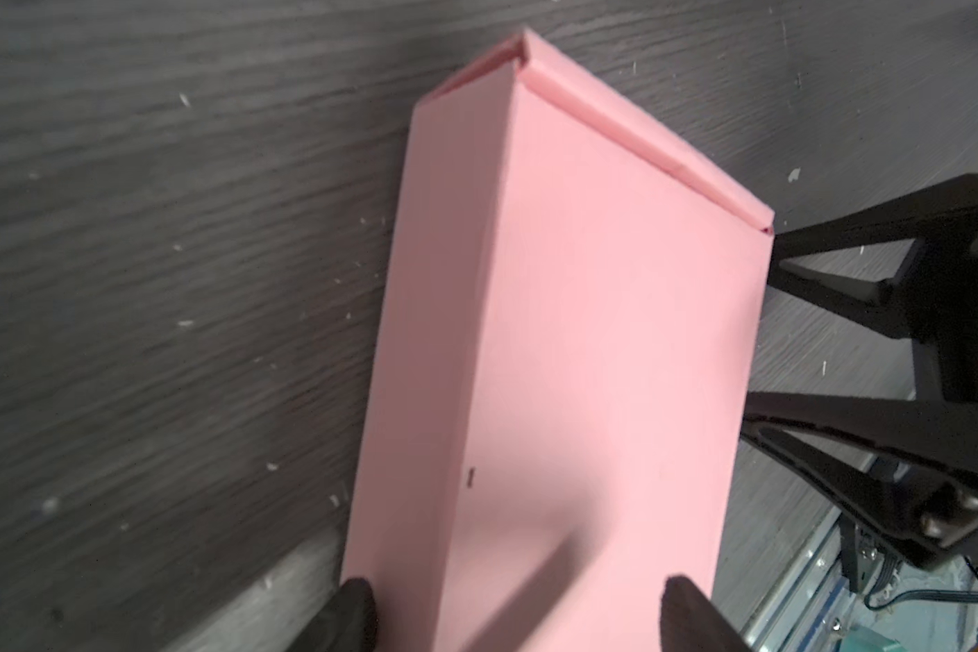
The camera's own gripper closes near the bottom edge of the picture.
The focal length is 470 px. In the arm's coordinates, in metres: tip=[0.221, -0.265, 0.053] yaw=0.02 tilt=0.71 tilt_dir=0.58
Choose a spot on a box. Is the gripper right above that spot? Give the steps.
Box: at (551, 376)
Spot straight below the gripper: (510, 610)
Offset right in the picture ≈ 0.009 m
Offset up in the picture ≈ 0.044 m
Picture right, in the arm's axes = (cos(yaw), sin(yaw)) = (cos(0.02), sin(0.02)) = (1.000, 0.020)
Picture up, in the arm's axes = (-sin(yaw), cos(yaw)) = (-0.020, 1.000)
Move = offset right × picture right + offset up × picture up = 0.009 × (1.000, 0.020) + 0.044 × (-0.020, 1.000) = (0.008, 0.044) m
Target = tip + move = (0.221, -0.265) + (0.008, 0.044) = (0.229, -0.221) m
Length of the move = √(0.008² + 0.044²) = 0.045 m
Lined up (within 0.02 m)? 0.045 ≥ 0.02, so no
